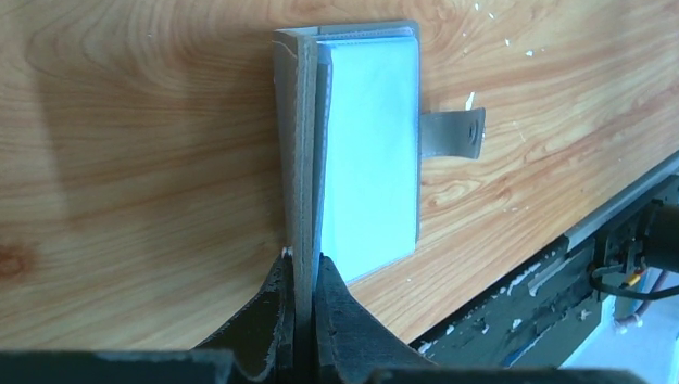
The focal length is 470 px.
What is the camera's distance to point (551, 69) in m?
0.30

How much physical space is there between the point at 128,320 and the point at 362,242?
0.09m

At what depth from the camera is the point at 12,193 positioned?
118mm

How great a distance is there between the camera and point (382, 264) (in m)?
0.20

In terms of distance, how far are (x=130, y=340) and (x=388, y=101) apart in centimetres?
12.5

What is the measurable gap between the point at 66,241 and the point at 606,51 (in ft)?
1.21

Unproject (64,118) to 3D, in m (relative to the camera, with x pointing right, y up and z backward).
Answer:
(-0.075, 0.020, -0.123)

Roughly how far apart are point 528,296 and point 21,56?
33.6cm

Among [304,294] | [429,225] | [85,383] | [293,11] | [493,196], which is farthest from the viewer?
[493,196]

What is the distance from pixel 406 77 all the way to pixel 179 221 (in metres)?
0.10

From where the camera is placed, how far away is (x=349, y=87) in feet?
0.55

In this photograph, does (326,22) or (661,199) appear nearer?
(326,22)

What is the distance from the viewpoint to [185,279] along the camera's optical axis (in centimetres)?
15.6

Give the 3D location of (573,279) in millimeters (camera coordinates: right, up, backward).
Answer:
(193, -73, -398)

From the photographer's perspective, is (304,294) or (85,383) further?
(304,294)

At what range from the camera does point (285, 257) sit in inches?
5.49

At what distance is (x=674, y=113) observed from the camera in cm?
49.5

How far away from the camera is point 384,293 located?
0.759ft

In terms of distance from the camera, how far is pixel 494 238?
0.29 metres

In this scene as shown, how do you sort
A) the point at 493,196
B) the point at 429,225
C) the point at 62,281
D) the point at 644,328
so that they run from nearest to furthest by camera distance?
the point at 62,281 → the point at 429,225 → the point at 493,196 → the point at 644,328

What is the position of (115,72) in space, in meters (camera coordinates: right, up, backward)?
(-0.064, 0.034, -0.130)

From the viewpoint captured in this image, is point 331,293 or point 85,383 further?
point 331,293

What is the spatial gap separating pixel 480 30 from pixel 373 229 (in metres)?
0.12
